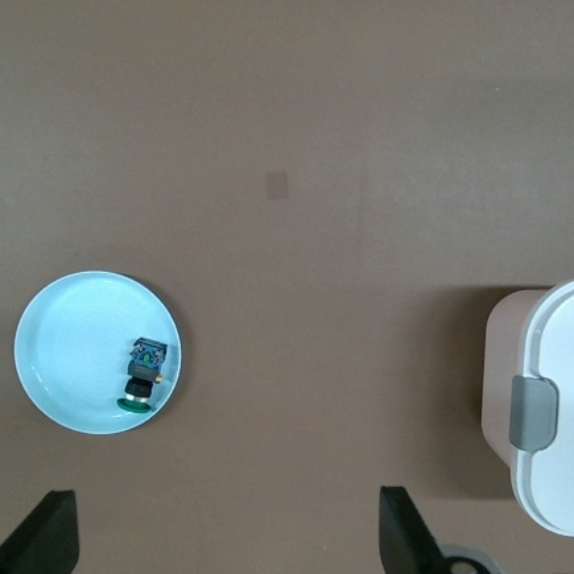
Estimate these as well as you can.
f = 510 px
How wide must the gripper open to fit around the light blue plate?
About 18.1 cm.
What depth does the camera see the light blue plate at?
About 57.4 cm.
